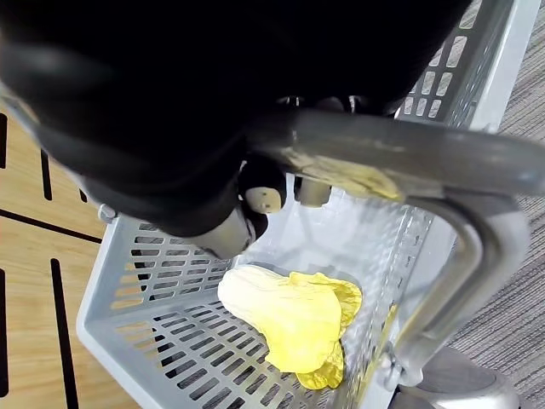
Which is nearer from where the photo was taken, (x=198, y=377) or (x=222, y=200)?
(x=222, y=200)

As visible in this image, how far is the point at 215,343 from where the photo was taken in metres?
0.284

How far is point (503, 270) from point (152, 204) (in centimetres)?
8.8

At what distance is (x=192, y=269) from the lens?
0.333 meters

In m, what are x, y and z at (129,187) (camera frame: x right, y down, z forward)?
(-0.032, -0.006, 0.059)

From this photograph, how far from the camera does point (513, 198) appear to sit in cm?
5.2

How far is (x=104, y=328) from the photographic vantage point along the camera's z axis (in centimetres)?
25.4

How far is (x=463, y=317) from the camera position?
7.8 cm

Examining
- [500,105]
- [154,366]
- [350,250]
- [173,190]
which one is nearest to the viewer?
[173,190]

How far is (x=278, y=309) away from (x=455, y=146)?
10.79 inches

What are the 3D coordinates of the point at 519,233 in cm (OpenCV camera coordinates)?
(5.6, 0.4, 5.6)

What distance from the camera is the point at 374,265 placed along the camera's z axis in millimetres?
323

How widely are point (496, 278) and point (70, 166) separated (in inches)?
4.19

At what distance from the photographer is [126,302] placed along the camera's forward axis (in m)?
0.276

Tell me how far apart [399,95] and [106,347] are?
291mm

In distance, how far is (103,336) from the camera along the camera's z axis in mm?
245

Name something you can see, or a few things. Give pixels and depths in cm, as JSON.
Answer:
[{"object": "basket handle", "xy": [401, 157], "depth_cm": 5.2}]

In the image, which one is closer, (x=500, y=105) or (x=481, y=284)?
(x=481, y=284)
